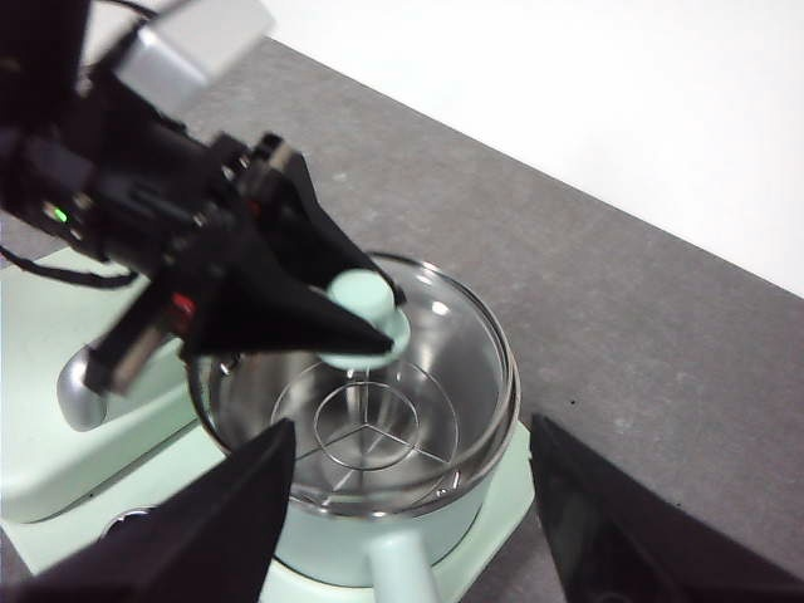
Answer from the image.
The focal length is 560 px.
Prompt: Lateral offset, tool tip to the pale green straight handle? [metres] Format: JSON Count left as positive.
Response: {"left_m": 0.004}

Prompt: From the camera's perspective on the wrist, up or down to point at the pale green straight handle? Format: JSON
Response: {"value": "down"}

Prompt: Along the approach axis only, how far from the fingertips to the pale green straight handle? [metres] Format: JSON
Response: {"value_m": 0.081}

